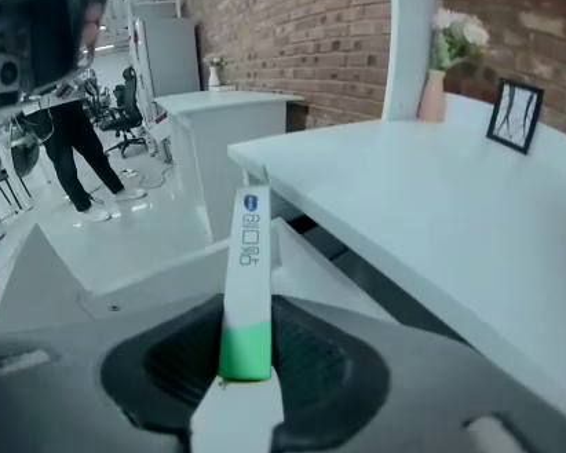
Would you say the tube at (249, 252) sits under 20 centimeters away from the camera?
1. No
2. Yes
2.
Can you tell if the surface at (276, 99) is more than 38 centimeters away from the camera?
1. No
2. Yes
2.
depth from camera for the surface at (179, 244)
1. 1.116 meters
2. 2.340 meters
1.
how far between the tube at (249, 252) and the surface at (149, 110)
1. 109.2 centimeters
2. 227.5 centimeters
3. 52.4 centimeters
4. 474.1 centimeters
2.
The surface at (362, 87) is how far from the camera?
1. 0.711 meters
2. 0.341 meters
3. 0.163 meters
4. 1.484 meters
1.
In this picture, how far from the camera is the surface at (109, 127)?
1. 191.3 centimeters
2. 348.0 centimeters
1.
